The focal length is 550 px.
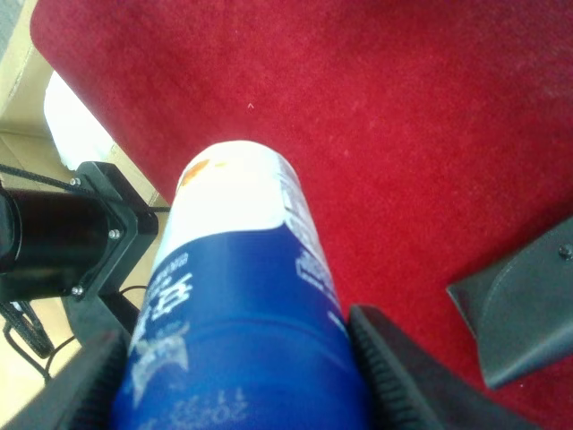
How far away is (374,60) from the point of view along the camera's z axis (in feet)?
1.412

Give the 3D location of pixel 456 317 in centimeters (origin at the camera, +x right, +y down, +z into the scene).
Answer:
(11.7, 6.5, 39.2)

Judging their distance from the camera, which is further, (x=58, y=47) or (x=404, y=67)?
(x=58, y=47)

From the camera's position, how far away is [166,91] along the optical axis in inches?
21.69

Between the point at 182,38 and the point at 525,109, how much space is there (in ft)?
1.087

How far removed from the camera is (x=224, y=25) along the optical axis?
0.514 m

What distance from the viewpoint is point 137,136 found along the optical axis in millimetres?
572

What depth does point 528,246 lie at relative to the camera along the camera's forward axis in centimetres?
35.6

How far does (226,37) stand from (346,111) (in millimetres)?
151

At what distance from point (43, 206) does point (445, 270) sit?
0.317m

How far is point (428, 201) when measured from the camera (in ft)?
1.317

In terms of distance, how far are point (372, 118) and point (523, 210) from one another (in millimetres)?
132

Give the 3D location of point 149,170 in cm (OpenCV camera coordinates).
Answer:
(-14.5, -5.7, 56.4)

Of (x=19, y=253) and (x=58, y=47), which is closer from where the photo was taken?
(x=19, y=253)

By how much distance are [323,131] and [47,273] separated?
25.4 centimetres

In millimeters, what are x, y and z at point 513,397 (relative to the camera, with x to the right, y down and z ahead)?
(149, 115, 374)

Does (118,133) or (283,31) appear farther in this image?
(118,133)

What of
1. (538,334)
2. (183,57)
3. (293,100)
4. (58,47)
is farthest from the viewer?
(58,47)

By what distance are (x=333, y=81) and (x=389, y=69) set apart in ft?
0.159

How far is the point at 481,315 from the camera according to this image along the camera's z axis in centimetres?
36.8

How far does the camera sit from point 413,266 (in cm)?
40.9

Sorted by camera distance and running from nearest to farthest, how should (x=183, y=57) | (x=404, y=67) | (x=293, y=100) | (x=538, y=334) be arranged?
(x=538, y=334) → (x=404, y=67) → (x=293, y=100) → (x=183, y=57)

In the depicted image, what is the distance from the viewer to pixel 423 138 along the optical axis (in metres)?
0.405
